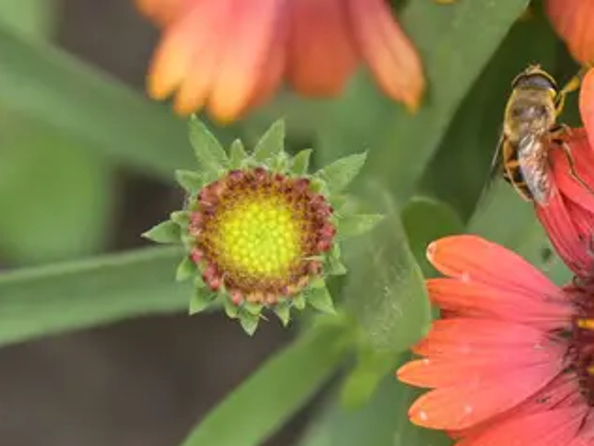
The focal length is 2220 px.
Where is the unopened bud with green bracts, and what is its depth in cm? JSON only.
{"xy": [260, 226], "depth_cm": 22.7}
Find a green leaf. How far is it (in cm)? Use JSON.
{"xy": [260, 405], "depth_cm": 27.2}
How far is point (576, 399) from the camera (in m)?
0.245
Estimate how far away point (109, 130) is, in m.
0.299
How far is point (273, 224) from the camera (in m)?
0.227
